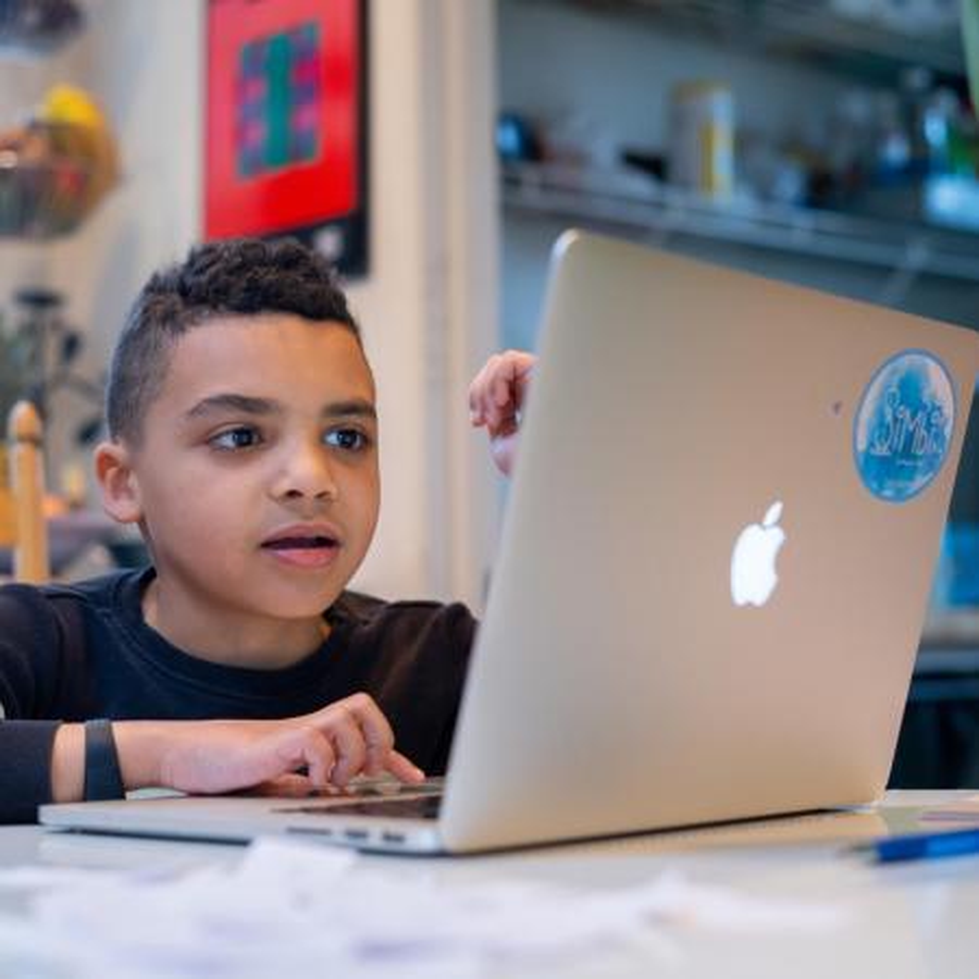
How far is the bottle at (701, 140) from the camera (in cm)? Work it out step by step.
Edges: (702, 80), (701, 195)
Real size ≈ 21.5 cm
Size in the image = √((702 - 701)² + (195 - 80)²) = 115 px
Focal length ≈ 1830 px
Depth = focal length × real size / size in the image = 1830 × 21.5 / 115 = 342.1 cm
